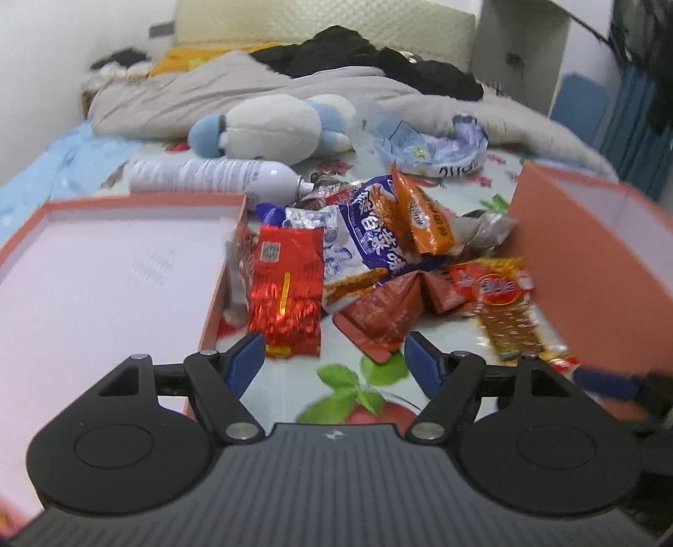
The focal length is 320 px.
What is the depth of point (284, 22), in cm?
138.3
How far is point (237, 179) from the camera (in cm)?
32.7
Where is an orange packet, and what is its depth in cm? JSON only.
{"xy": [428, 223], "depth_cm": 27.3}
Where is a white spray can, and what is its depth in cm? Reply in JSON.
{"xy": [274, 183], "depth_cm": 33.2}
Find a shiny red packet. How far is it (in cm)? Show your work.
Position in the image: (286, 293)
Edges: (250, 290), (322, 293)
Size in pixels = √((322 − 250)² + (293 − 290)²) = 72 px
Real size ≈ 5.4 cm
Distance = focal length × real size ÷ size in pixels = 320 × 5.4 ÷ 72 = 24.0 cm
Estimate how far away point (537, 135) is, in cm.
66.4
